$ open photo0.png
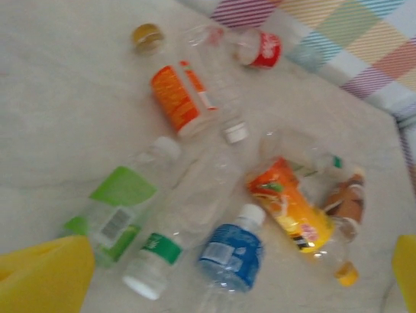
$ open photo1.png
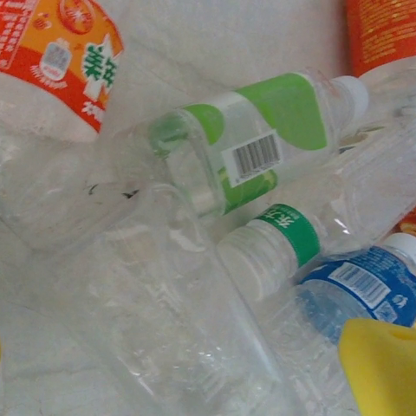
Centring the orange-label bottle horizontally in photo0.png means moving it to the left.
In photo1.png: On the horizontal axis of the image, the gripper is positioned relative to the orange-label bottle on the right.
